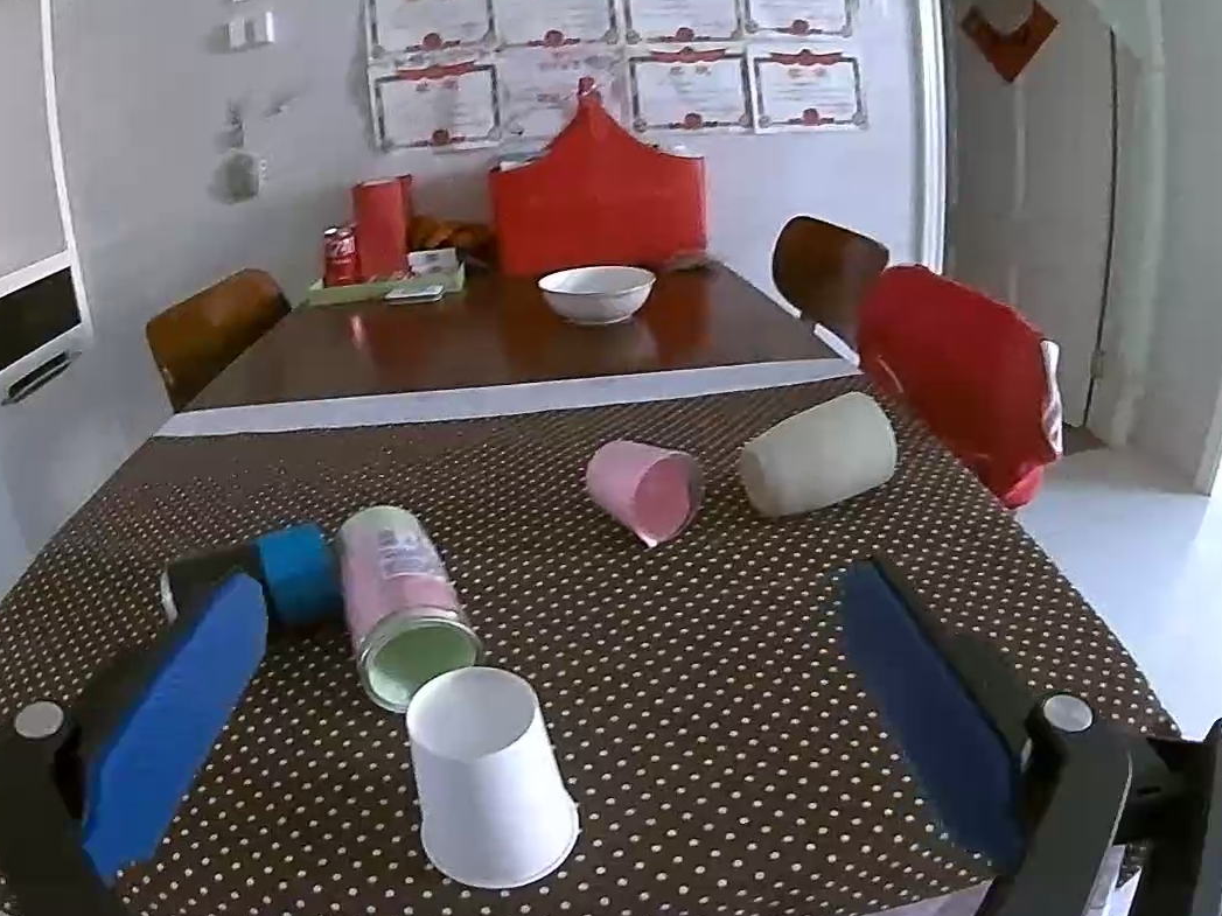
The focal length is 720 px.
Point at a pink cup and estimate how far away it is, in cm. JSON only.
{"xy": [647, 489], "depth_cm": 50.8}
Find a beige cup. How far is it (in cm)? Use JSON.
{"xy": [816, 470], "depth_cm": 49.7}
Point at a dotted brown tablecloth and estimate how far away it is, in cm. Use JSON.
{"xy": [725, 693], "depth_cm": 36.5}
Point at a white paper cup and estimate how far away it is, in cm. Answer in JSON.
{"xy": [491, 784], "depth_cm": 24.4}
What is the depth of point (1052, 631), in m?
0.353
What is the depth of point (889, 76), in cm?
147.7
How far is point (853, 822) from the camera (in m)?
0.268
